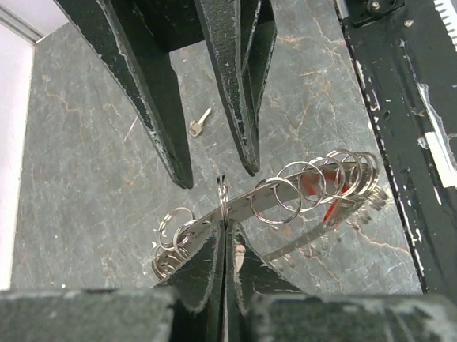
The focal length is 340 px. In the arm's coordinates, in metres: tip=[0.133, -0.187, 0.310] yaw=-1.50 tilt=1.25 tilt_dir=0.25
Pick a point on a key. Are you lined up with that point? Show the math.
Key: at (196, 125)
Going straight down, the gripper lands at: (348, 270)
Error right in the image: about -0.212 m
Error up in the image: about 0.242 m
Image right, in the arm's axes = (cos(yaw), sin(yaw)) = (cos(-1.50), sin(-1.50)) = (0.071, -0.997)
Image up, in the arm's axes = (-sin(yaw), cos(yaw)) = (0.997, 0.071)
Move = error right * image right + error up * image up = -0.212 * (0.071, -0.997) + 0.242 * (0.997, 0.071) = (0.226, 0.229) m
New position = tip + move = (0.133, -0.187) + (0.226, 0.229) = (0.359, 0.042) m
Length of the move = sqrt(0.226^2 + 0.229^2) = 0.322 m
Lined up (within 0.02 m)? 0.322 >= 0.02, so no
